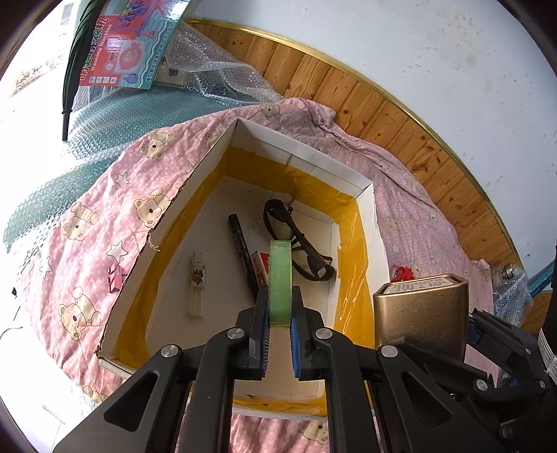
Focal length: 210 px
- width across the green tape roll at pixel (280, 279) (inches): 0.4
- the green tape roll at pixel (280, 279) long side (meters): 0.044
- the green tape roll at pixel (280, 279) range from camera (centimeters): 9.4
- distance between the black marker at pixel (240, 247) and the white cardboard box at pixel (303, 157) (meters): 0.153
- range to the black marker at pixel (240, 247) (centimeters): 28.6
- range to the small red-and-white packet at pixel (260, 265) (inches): 10.3
